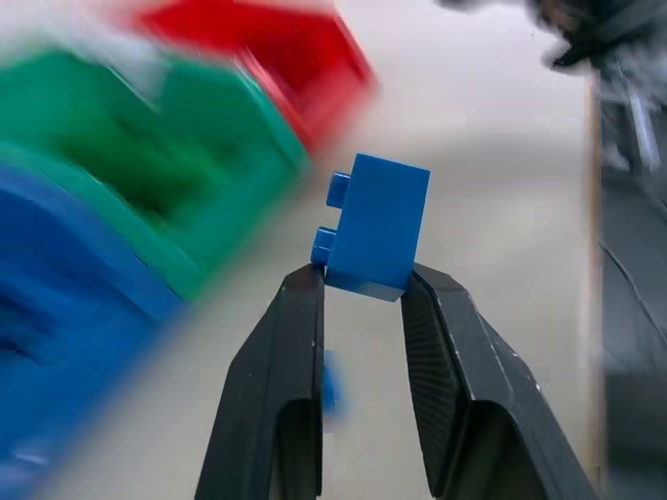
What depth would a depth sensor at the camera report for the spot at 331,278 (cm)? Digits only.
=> 9.7
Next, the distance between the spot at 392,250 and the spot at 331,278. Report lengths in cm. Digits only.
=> 1.6
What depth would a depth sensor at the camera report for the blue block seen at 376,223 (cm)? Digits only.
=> 9.6
